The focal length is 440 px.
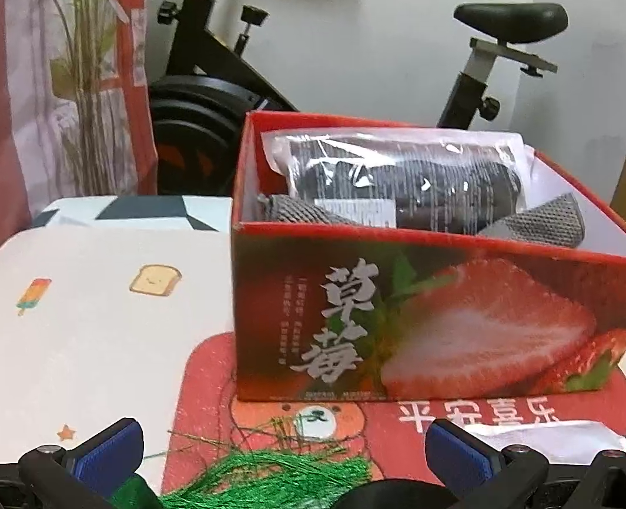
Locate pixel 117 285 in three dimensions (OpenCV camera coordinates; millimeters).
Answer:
(-168, 24, 352)

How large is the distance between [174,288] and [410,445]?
0.226 m

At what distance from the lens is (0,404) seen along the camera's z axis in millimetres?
230

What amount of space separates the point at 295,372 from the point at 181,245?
21.5 cm

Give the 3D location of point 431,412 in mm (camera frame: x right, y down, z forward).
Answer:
(81, 104, 273)

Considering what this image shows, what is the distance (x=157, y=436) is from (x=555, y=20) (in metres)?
0.907

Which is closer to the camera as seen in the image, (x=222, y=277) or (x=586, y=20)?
(x=222, y=277)

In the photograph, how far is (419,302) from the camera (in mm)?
230

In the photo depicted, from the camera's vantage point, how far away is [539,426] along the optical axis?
0.265m

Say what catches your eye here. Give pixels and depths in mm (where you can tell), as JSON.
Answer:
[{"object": "green tassel", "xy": [268, 481], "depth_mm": 217}, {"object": "grey sock", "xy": [541, 223], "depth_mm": 324}, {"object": "red strawberry-print box", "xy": [438, 322], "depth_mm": 239}, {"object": "table", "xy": [56, 334], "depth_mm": 293}, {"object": "exercise bike", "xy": [244, 58]}]

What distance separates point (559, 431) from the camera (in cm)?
24.7

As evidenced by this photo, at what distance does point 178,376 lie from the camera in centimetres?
27.7

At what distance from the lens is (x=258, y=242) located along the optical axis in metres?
0.204

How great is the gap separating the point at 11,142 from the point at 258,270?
14.60 inches

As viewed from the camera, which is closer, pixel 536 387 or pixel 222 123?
pixel 536 387

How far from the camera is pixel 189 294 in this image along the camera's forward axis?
0.352 meters

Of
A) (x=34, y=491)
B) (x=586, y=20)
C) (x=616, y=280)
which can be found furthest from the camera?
(x=586, y=20)

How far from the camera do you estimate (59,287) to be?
1.121 ft
